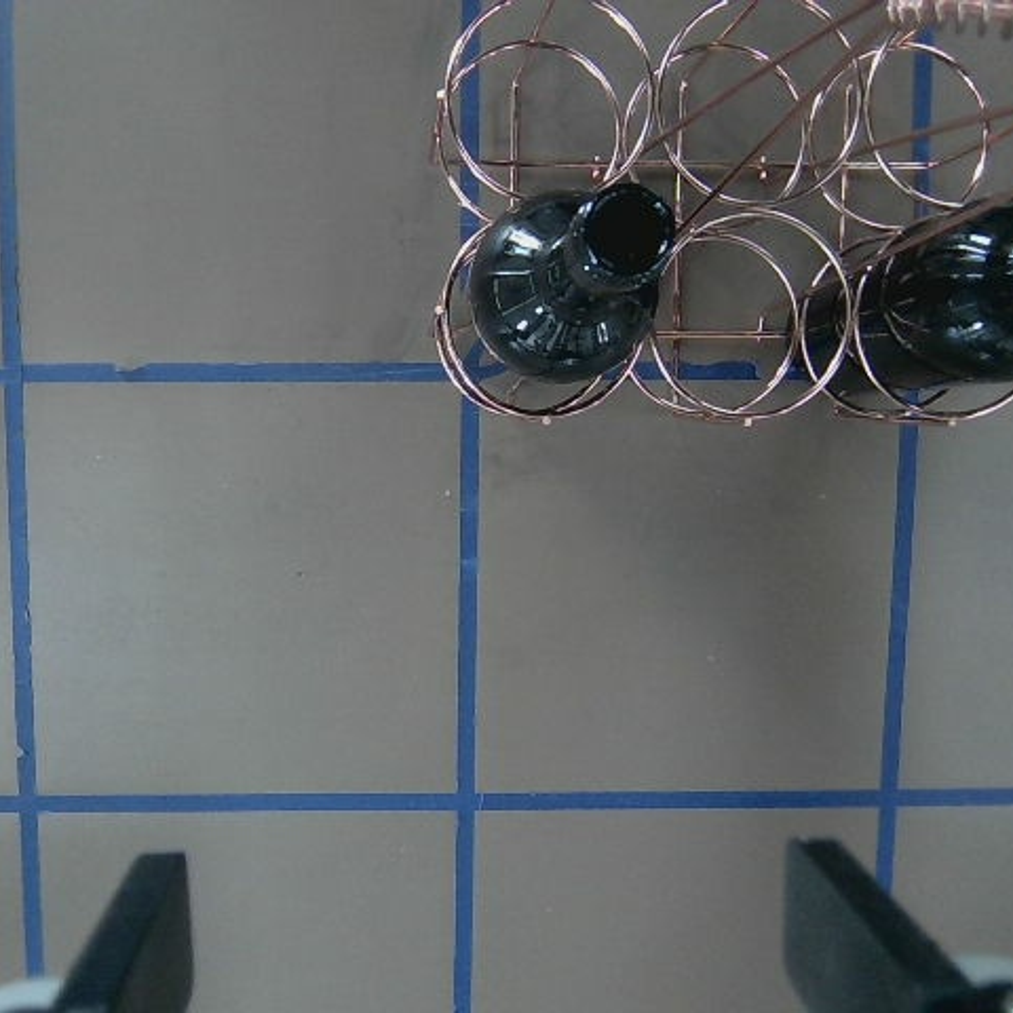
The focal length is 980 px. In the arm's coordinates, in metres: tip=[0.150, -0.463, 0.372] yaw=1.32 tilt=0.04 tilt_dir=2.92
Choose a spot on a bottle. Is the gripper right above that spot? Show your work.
Bottle: at (568, 264)
Going straight down, the gripper lands at: (434, 578)
Error right in the picture ≈ 0.039 m
Error up in the picture ≈ 0.123 m
Picture right, in the arm's axes = (cos(yaw), sin(yaw)) = (cos(1.32), sin(1.32)) = (0.248, 0.969)
Picture up, in the arm's axes = (-sin(yaw), cos(yaw)) = (-0.969, 0.248)
Move = error right × picture right + error up × picture up = 0.039 × (0.248, 0.969) + 0.123 × (-0.969, 0.248) = (-0.110, 0.068) m
New position = tip + move = (0.150, -0.463) + (-0.110, 0.068) = (0.040, -0.395) m
Distance to move = √((-0.110)² + 0.068²) = 0.129 m
Lined up (within 0.02 m)? 0.129 ≥ 0.02, so no
